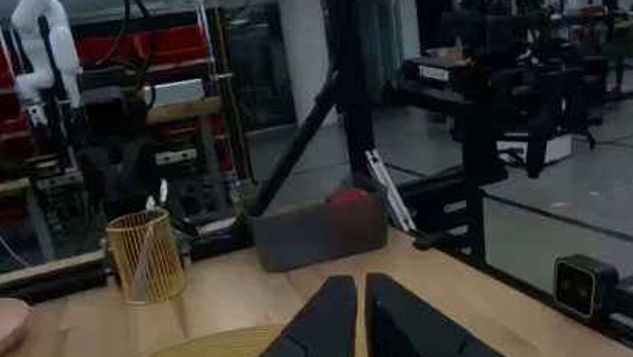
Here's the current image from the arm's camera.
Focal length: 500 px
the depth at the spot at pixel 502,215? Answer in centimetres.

303.6 cm.

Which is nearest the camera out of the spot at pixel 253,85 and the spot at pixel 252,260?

The spot at pixel 252,260.

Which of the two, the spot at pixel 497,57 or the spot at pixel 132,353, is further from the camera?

The spot at pixel 497,57.

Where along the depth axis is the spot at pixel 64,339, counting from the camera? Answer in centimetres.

56.2 cm.

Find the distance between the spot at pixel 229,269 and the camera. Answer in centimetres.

69.9 cm.

